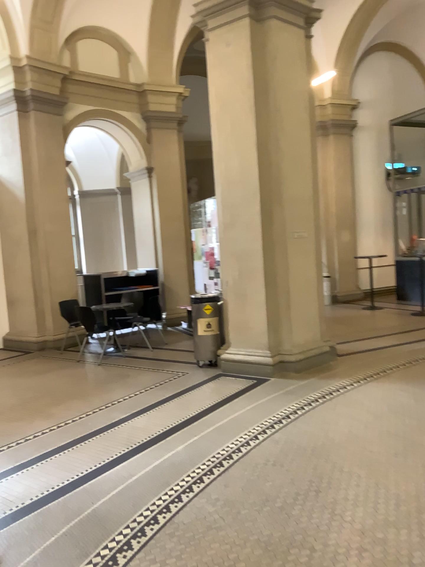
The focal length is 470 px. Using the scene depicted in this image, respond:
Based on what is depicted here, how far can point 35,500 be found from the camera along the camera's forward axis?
9.61 ft

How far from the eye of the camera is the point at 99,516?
2.71m

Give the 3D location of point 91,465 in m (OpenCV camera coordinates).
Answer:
(-0.87, 1.30, 3.38)

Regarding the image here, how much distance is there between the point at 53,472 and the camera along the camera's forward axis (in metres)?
3.31

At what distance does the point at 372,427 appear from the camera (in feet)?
12.2

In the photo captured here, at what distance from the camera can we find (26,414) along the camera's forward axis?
457 centimetres

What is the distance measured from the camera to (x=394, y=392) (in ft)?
14.7

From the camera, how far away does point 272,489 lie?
2.88 meters

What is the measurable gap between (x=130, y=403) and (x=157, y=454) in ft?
4.18

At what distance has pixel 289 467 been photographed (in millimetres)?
3141

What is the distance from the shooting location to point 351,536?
2.38 m

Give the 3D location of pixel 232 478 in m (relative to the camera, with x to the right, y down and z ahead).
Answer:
(0.12, 1.26, 3.04)

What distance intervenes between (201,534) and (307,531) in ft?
1.80

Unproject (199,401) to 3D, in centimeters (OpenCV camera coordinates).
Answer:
(-14, 116, 464)
